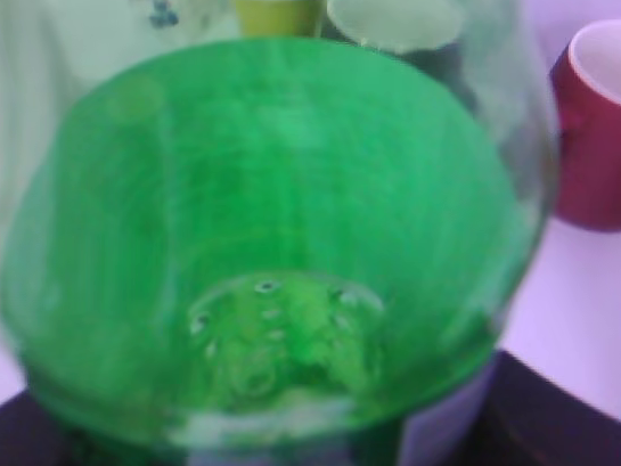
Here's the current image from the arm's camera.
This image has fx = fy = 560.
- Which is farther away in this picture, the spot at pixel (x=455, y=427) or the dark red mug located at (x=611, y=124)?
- The dark red mug located at (x=611, y=124)
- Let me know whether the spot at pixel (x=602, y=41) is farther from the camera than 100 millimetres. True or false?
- True
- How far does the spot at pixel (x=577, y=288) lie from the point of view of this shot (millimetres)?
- 327 millimetres
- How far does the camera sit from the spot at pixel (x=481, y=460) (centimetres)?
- 6.5 centimetres
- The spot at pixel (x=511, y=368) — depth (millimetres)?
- 83 millimetres
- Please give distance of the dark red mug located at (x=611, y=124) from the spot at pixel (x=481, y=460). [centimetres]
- 27.3 centimetres
